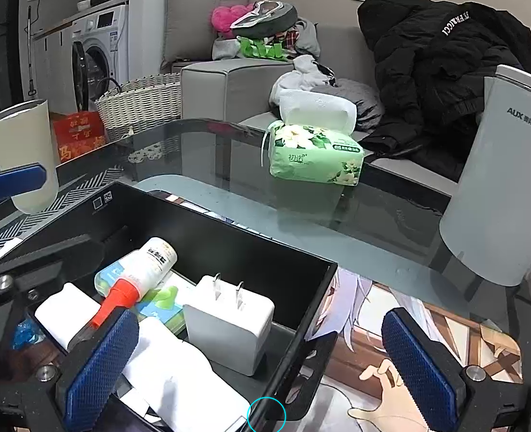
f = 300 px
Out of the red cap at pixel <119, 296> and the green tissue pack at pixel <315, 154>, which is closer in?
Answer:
The red cap.
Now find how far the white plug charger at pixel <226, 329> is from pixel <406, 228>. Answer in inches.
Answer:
Around 10.7 inches.
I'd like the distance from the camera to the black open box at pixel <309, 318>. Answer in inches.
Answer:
Around 5.0 inches.
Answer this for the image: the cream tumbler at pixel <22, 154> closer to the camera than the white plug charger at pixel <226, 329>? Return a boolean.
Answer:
False
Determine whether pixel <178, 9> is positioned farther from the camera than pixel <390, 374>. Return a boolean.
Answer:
True
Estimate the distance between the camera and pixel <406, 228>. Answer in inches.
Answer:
Around 13.1 inches.
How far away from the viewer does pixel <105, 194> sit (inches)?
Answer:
Around 7.9 inches.
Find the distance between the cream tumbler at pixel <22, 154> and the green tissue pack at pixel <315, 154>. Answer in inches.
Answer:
Around 14.0 inches.
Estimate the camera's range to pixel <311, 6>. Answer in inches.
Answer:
Around 46.3 inches.
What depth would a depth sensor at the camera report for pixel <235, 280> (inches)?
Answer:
Around 7.7 inches.
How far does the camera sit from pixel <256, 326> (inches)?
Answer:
Around 5.5 inches.
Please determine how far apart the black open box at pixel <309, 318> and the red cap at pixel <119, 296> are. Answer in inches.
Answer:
Around 4.6 inches.
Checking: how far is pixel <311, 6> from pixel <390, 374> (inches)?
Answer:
Around 60.0 inches.
